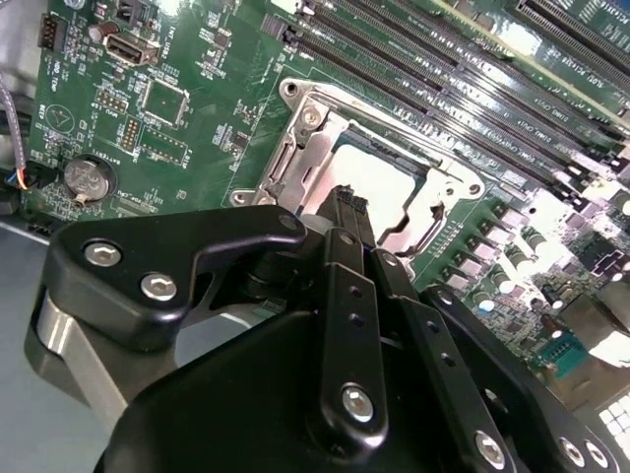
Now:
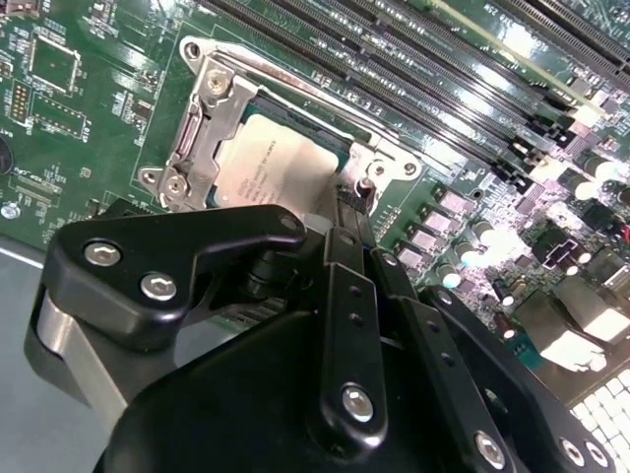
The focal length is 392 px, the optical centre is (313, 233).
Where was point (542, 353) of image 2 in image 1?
[591, 350]
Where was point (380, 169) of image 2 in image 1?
[450, 190]
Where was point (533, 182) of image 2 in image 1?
[588, 202]
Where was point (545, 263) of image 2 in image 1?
[594, 271]
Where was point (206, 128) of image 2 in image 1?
[299, 156]
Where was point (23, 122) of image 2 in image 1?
[131, 151]
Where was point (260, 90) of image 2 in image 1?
[351, 124]
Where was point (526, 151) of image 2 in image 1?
[579, 173]
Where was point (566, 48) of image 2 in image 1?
[619, 85]
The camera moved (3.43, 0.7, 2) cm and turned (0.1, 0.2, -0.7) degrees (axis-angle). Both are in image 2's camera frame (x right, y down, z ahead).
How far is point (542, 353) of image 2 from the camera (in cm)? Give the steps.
Same point in image 1: (591, 350)
Lens distortion: small
Corrected for the turn = (591, 350) rotated by (-0.1, -0.2, 0.7) degrees = (588, 354)
Shift in x = 588 - 542 = 46 px
Pixels from centre = 588 - 313 = 275 px
Depth = (focal length * move right - pixels from centre * move ahead) / shift = (392 * 3.43 - 275 * 2) / 46 = (1344.56 - 550) / 46 = 794.56 / 46 = 17.3 cm
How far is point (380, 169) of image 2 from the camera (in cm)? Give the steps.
Same point in image 1: (450, 190)
Lens distortion: small
Corrected for the turn = (450, 190) rotated by (-0.1, -0.2, 0.7) degrees = (449, 192)
Shift in x = 449 - 380 = 69 px
Pixels from centre = 449 - 313 = 136 px
Depth = (focal length * move right - pixels from centre * move ahead) / shift = (392 * 3.43 - 136 * 2) / 69 = (1344.56 - 272) / 69 = 1072.56 / 69 = 15.5 cm
